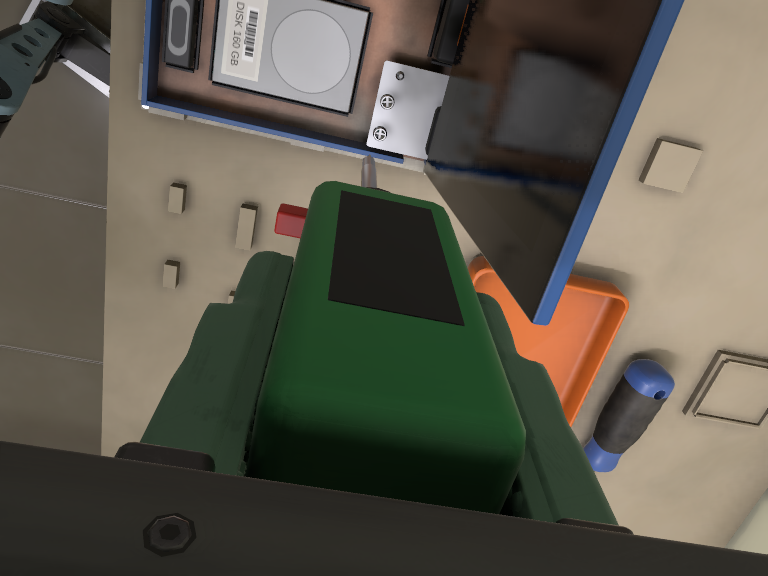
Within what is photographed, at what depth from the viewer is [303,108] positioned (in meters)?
0.343

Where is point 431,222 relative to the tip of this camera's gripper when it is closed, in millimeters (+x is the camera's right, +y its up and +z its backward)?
(16, 22, -4)

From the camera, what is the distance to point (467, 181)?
268mm

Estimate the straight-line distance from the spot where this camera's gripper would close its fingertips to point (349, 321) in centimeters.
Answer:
5.1

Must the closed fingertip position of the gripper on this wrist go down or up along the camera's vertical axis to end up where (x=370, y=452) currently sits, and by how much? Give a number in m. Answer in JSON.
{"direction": "down", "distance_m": 0.019}

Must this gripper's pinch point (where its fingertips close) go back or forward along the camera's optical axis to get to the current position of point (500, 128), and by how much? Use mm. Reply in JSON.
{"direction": "forward", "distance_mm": 87}

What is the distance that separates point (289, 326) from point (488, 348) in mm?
36

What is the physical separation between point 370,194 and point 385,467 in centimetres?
9.7

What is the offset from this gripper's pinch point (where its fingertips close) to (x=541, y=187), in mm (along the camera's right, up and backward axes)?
(57, 39, -48)

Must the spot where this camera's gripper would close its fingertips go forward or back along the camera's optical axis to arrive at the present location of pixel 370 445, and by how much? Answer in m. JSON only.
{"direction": "back", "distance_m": 0.069}

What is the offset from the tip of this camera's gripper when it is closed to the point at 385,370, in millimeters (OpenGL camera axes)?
(4, -8, 61)

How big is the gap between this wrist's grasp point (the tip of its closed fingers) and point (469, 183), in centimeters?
13.1

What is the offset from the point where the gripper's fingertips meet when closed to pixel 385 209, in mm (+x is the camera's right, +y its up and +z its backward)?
(4, 26, -5)

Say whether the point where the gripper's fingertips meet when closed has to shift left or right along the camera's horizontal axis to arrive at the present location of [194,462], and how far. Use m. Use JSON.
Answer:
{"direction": "left", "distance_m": 0.021}

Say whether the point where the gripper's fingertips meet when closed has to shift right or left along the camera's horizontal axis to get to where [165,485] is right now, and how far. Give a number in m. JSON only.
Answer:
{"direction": "left", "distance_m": 0.019}

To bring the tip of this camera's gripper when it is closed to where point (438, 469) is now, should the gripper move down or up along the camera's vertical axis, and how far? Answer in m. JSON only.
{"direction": "down", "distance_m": 0.022}

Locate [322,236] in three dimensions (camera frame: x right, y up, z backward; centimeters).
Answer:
(-1.4, 1.2, -13.3)

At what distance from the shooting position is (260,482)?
0.208ft

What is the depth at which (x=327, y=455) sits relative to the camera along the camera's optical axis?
0.084 meters

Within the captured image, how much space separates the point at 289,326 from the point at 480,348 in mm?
34
